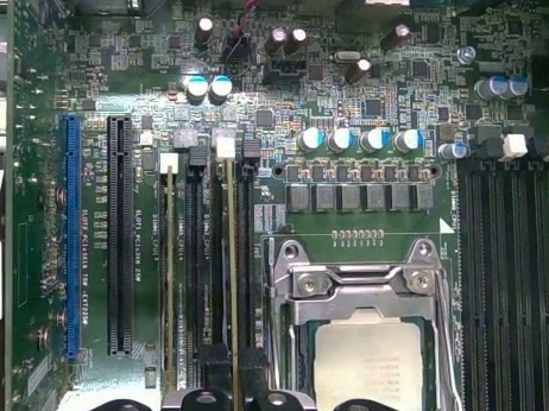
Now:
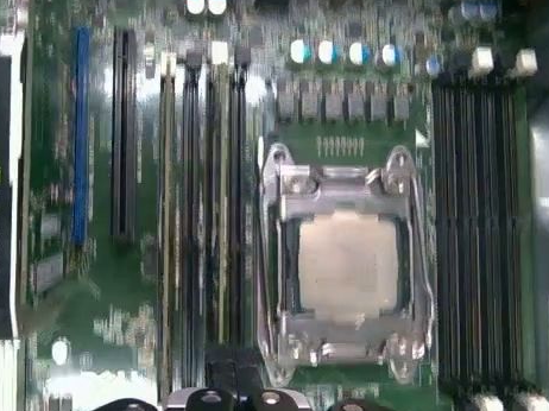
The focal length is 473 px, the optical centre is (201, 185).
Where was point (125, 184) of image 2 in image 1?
[122, 289]
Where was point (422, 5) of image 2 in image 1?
[446, 79]
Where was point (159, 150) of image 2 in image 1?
[160, 250]
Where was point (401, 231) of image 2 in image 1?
[425, 332]
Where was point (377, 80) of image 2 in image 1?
[397, 162]
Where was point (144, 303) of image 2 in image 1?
out of view
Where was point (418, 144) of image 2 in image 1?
[443, 231]
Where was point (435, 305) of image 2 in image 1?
out of view
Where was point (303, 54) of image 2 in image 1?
[317, 140]
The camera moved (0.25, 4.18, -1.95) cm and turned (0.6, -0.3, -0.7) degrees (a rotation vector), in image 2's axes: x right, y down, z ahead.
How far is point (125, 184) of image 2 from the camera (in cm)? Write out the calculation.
Same point in image 1: (122, 289)
Lens distortion: small
With the camera's turn undone = (122, 289) rotated by (-0.6, 0.3, 0.7) degrees = (123, 293)
Disparity in y = 293 − 184 = 109 px
Pixels from centre = 293 − 185 = 108 px
Depth = (focal length × move down − pixels from centre × move ahead) ÷ disparity = (473 × 4.18 − 108 × (-1.95)) ÷ 109 = (1977.14 − (-210.6)) ÷ 109 = 2187.74 ÷ 109 = 20.1 cm
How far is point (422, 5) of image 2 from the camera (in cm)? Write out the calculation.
Same point in image 1: (446, 79)
Lens distortion: small
With the camera's turn undone = (446, 79) rotated by (-0.6, 0.3, 0.7) degrees = (450, 87)
Disparity in y = 87 − 5 = 82 px
Pixels from centre = 87 − 185 = -98 px
Depth = (focal length × move down − pixels from centre × move ahead) ÷ disparity = (473 × 4.18 − (-98) × (-1.95)) ÷ 82 = (1977.14 − 191.1) ÷ 82 = 1786.04 ÷ 82 = 21.8 cm
